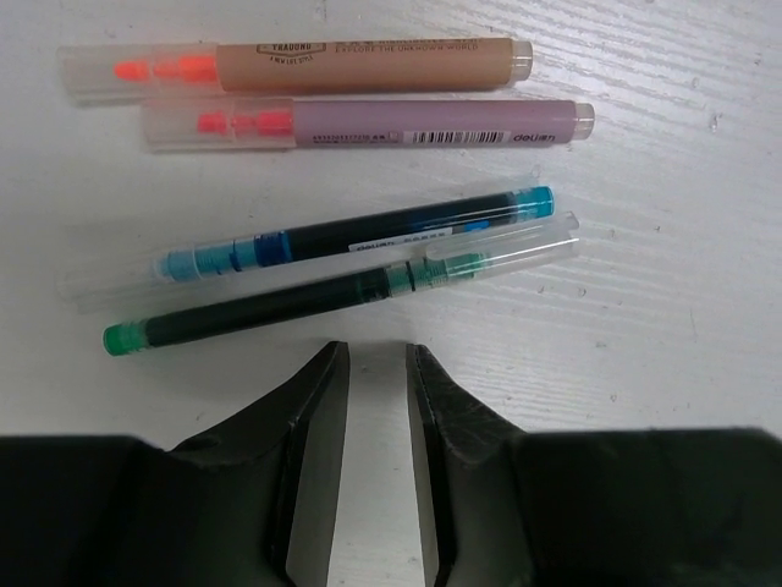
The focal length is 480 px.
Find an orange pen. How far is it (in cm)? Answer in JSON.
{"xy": [113, 72], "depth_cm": 12.3}
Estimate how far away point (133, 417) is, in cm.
15.3
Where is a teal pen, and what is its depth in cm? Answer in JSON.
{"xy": [462, 257], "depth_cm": 14.4}
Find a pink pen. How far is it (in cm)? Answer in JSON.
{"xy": [221, 122], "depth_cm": 12.5}
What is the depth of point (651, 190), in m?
0.143
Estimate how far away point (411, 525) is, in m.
0.171
